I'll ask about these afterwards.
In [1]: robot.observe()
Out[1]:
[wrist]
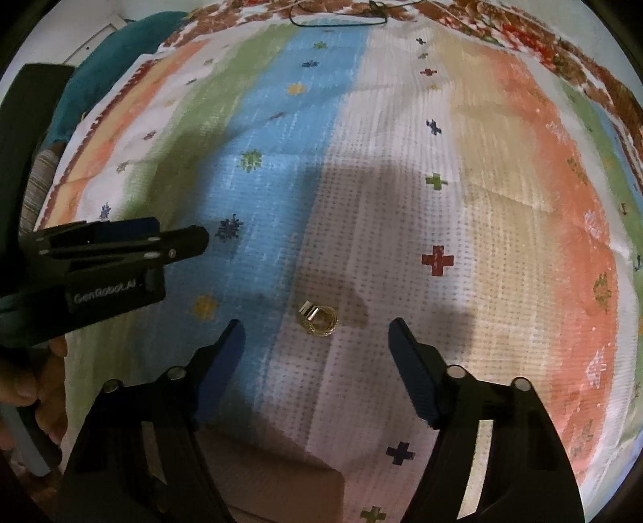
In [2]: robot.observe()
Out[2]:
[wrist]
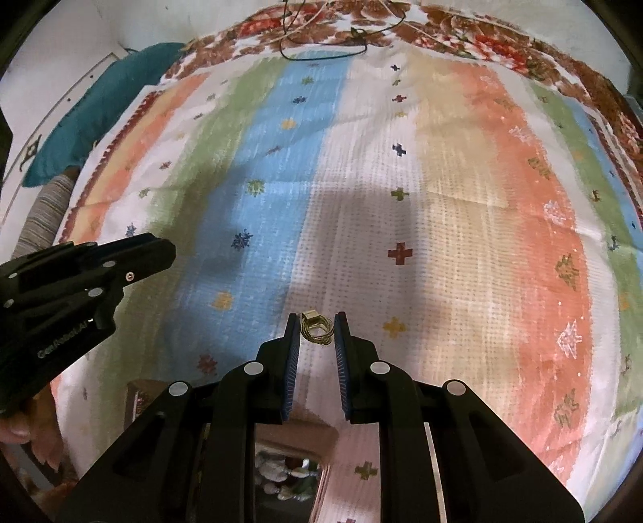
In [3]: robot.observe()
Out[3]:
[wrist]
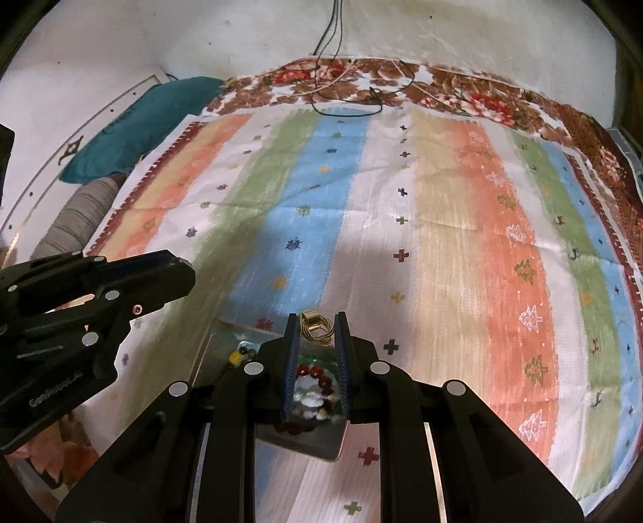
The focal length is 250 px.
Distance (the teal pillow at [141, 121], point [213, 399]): 920 millimeters.
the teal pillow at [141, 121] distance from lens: 565 millimeters.
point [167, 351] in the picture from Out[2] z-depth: 189 millimeters.
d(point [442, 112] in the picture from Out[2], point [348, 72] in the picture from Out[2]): 173 millimeters.
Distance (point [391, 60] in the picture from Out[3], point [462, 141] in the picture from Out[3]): 464 millimeters.
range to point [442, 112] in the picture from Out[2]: 253 millimeters.
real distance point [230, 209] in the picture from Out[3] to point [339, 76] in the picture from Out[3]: 649 millimeters.
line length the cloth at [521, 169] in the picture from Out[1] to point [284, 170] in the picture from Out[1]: 202 millimeters.
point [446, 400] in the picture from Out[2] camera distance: 62 millimeters.
